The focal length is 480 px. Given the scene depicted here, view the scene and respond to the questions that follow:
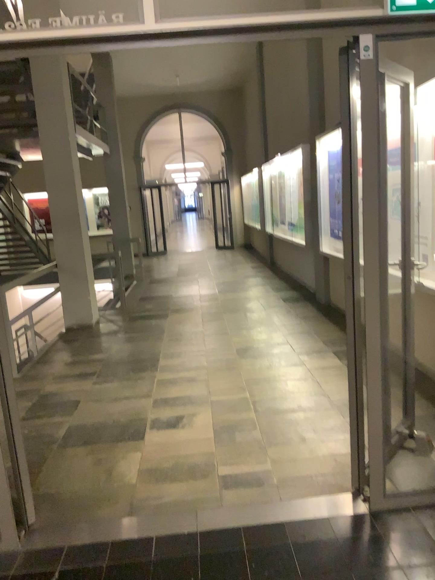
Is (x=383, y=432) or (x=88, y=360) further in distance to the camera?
(x=88, y=360)

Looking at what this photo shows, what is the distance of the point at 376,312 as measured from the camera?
2.21 m

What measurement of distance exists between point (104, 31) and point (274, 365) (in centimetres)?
310

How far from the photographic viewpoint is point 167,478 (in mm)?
2664

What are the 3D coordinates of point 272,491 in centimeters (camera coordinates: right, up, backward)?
(28, -106, -247)

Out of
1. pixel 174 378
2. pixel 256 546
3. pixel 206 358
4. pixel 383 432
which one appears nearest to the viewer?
pixel 256 546

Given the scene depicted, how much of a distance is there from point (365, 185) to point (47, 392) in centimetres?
316

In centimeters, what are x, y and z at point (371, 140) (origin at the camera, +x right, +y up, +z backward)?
(65, 60, -201)

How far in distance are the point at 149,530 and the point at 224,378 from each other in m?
1.90

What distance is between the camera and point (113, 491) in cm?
257

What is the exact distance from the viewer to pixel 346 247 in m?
2.25

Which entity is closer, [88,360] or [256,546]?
[256,546]

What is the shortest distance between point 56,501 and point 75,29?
2.24 metres

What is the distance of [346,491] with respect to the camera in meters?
2.45

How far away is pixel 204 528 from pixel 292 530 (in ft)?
1.32

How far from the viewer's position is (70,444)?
3.16 m

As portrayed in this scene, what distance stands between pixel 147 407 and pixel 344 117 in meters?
2.48

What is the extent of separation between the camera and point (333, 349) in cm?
464

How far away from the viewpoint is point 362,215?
6.97 ft

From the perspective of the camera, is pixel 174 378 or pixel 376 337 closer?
pixel 376 337

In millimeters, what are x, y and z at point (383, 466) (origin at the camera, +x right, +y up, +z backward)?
(784, -863, -2275)

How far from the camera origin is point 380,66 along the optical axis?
257cm

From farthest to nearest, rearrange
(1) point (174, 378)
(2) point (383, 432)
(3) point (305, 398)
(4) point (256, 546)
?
(1) point (174, 378) → (3) point (305, 398) → (2) point (383, 432) → (4) point (256, 546)
